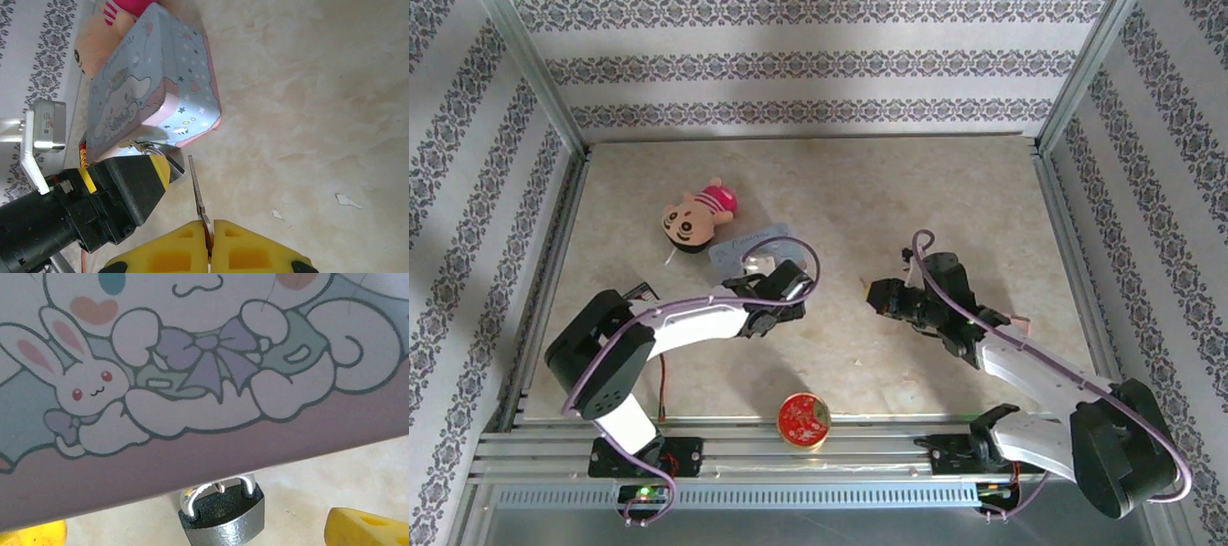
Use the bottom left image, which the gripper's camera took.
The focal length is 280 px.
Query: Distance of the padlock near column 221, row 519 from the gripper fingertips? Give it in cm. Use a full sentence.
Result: Distance from the claw tips to the padlock near column 221, row 519 is estimated at 1.6 cm.
